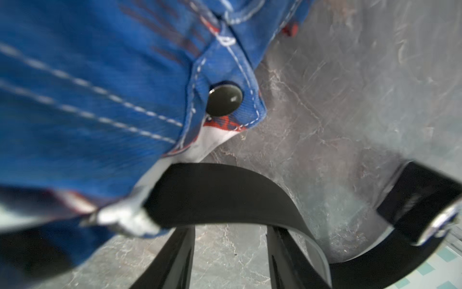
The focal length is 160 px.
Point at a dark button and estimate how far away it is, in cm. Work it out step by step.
Pixel: (225, 95)
Opposite edges: (224, 84), (224, 115)
Size in the image = 115 - 84 = 31 px
Physical size ≈ 1.5 cm
Distance from the camera = focal length · physical size / size in the image = 160 · 1.5 / 31 = 7.7 cm
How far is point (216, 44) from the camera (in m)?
0.057
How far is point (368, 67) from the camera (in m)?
0.103
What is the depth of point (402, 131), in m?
0.137
